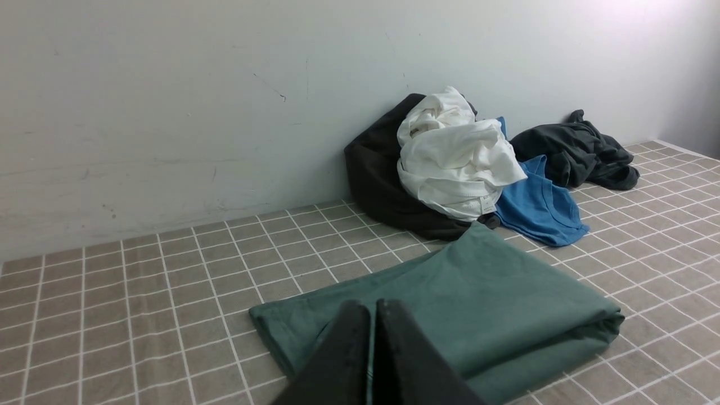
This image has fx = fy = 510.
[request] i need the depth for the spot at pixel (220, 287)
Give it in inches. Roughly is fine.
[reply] Approx. 25 in
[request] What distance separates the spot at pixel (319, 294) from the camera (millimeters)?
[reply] Approx. 628 mm
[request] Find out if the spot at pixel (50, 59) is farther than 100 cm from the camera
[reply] No
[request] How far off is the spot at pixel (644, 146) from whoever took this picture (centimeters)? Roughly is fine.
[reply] Approx. 123 cm
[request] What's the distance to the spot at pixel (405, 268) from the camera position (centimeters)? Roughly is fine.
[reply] Approx. 68 cm
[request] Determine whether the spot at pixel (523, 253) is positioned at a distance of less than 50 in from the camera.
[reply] Yes
